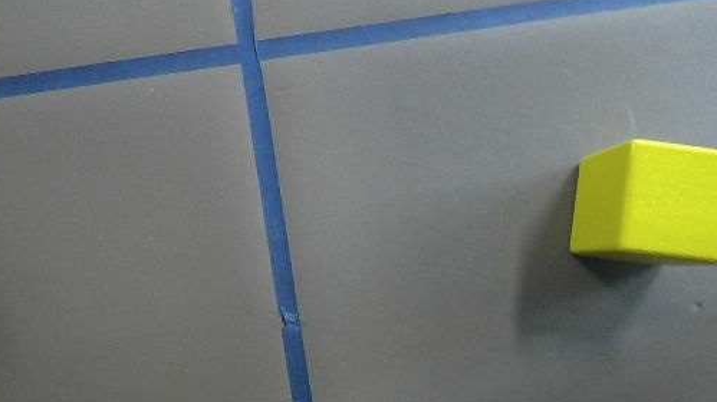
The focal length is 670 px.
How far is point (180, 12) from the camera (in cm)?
33.0
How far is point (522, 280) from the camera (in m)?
0.34
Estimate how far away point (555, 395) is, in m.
0.34
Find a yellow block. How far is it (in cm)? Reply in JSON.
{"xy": [655, 203], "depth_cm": 29.0}
